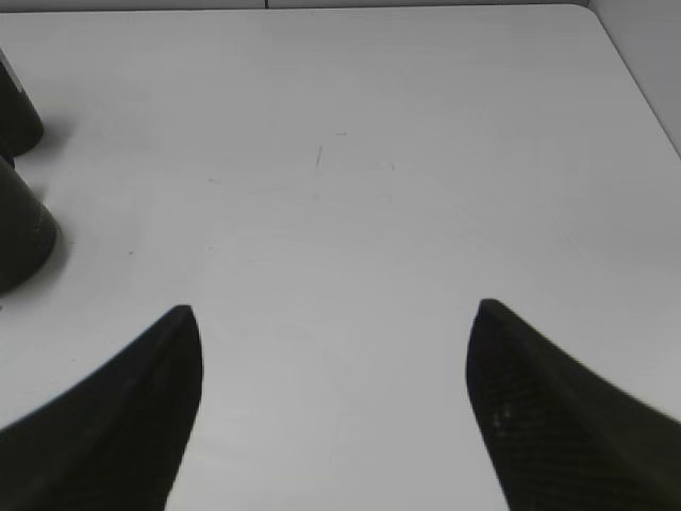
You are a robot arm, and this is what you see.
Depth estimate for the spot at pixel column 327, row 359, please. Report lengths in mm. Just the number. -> 349
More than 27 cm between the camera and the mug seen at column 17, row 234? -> Yep.
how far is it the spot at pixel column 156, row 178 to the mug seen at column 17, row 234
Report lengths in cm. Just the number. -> 12
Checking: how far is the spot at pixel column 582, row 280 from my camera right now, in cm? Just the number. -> 38
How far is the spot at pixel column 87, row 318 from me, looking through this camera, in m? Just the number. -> 0.37
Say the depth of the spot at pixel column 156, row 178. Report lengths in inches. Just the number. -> 18
